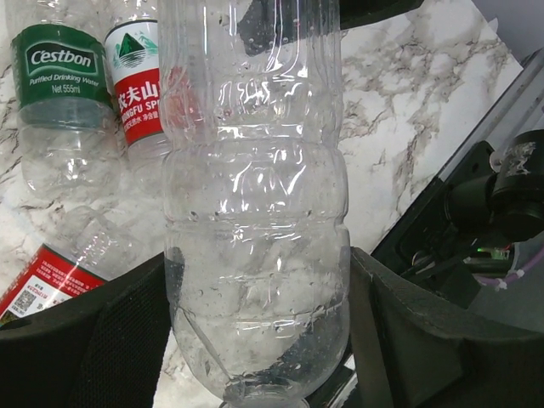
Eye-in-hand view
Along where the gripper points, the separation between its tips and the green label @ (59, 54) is 16.6 centimeters.
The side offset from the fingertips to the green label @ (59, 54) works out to 14.5 centimeters to the left.
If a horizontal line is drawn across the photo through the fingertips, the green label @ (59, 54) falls above it.
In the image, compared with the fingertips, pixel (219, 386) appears lower.
